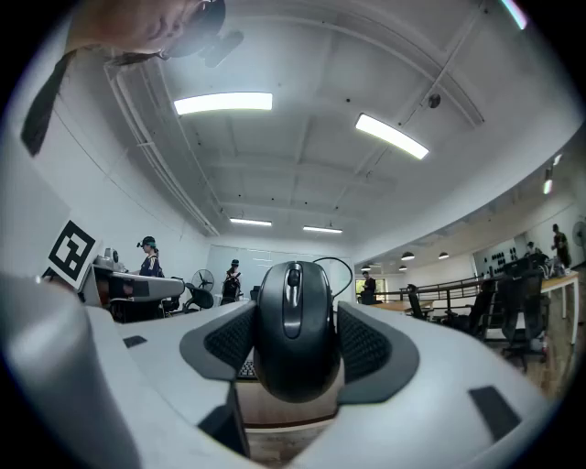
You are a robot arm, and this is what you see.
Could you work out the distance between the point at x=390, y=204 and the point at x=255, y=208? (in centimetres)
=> 428.4 centimetres
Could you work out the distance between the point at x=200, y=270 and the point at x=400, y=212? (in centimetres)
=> 621.9 centimetres
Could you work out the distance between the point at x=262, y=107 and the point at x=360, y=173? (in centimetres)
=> 279.3 centimetres
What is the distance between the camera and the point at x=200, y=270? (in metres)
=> 3.932 metres
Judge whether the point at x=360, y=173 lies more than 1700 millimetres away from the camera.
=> yes
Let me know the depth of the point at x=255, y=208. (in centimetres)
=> 466.3 centimetres
